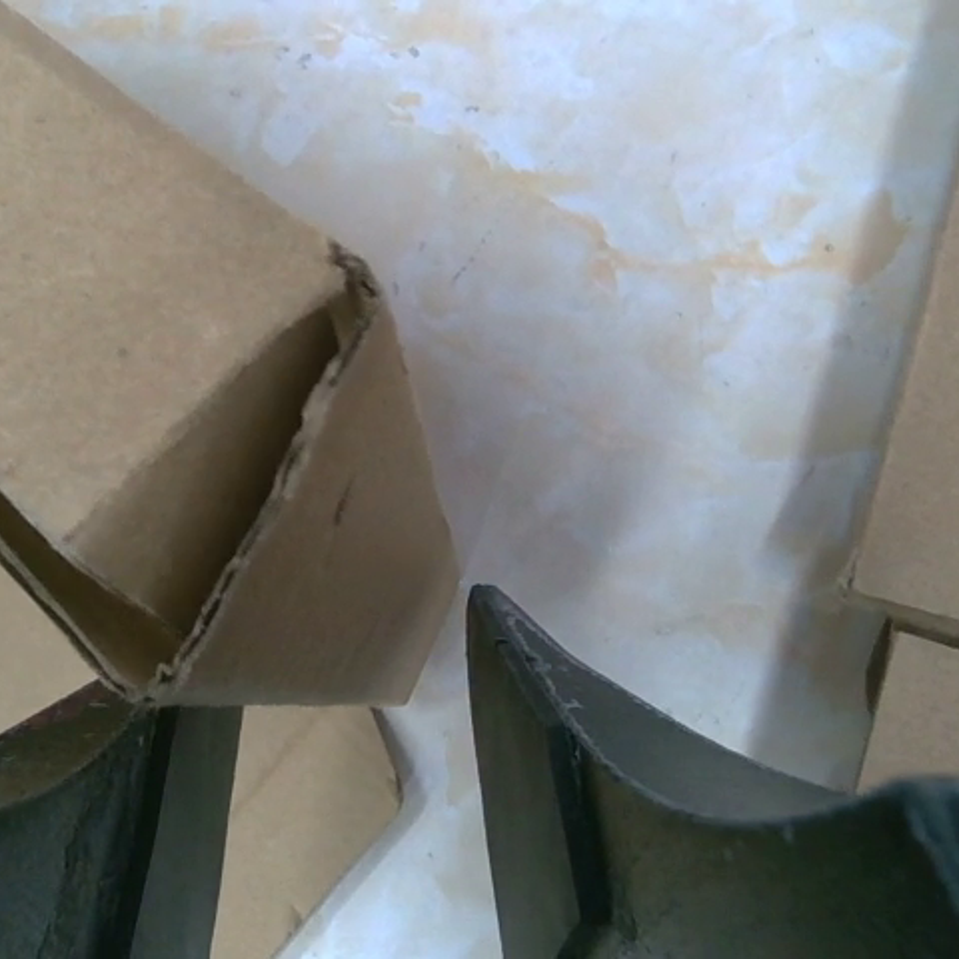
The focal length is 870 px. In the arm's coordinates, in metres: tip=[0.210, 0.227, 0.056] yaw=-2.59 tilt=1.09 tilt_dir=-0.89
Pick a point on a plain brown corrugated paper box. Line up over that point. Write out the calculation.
Plain brown corrugated paper box: at (128, 328)
Going straight down, the gripper lands at: (357, 604)
Error right in the image ≈ 0.002 m
Error up in the image ≈ 0.017 m
Image right, in the arm's axes = (cos(yaw), sin(yaw)) = (cos(-2.59), sin(-2.59)) = (-0.852, -0.524)
Image up, in the arm's axes = (-sin(yaw), cos(yaw)) = (0.524, -0.852)
Move = error right × image right + error up × image up = 0.002 × (-0.852, -0.524) + 0.017 × (0.524, -0.852) = (0.007, -0.016) m
Target = tip + move = (0.210, 0.227) + (0.007, -0.016) = (0.217, 0.211) m
Distance to move = √(0.007² + (-0.016)²) = 0.017 m
Lined up to begin with (within 0.02 m)? 0.017 < 0.02, so yes
